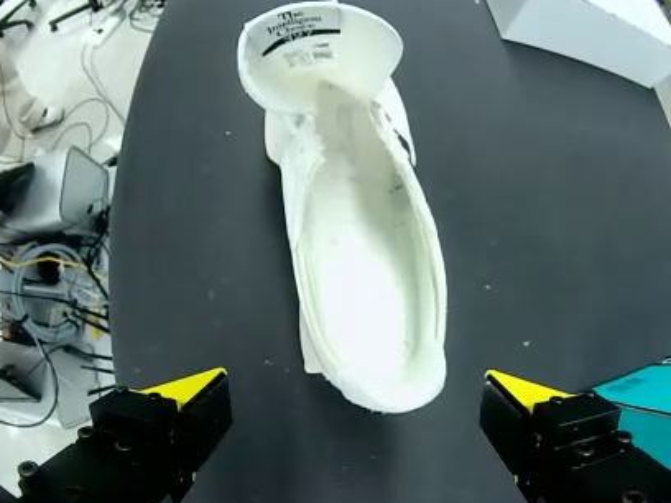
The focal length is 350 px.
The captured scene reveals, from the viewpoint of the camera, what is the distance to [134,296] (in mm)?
254

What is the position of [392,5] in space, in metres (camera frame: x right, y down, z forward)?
(0.058, -0.273, 0.312)

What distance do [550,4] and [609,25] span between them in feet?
0.28

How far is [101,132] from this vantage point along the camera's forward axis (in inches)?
42.88

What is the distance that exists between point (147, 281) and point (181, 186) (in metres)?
0.08

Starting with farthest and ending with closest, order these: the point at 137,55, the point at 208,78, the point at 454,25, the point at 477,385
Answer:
1. the point at 137,55
2. the point at 454,25
3. the point at 208,78
4. the point at 477,385

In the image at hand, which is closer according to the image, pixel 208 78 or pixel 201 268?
pixel 201 268

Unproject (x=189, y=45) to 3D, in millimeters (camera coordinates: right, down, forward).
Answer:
(-156, -215, 296)

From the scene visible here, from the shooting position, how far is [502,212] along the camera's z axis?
27.4 centimetres

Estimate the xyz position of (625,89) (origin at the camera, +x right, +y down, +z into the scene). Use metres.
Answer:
(0.393, -0.227, 0.313)

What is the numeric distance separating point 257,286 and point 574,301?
0.28 m

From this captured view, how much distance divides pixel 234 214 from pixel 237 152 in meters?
0.05

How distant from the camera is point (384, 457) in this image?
23.8cm

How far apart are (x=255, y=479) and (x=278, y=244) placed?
0.19 metres

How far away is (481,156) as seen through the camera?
28.2cm

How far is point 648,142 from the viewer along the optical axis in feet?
0.98

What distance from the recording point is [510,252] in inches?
10.56

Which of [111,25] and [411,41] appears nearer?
[411,41]

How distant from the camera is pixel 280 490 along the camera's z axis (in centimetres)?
23.1

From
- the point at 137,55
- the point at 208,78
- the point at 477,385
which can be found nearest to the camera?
the point at 477,385

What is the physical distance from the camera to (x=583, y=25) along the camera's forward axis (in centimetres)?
25.1

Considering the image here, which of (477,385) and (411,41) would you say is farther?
(411,41)

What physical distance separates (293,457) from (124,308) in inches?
7.23
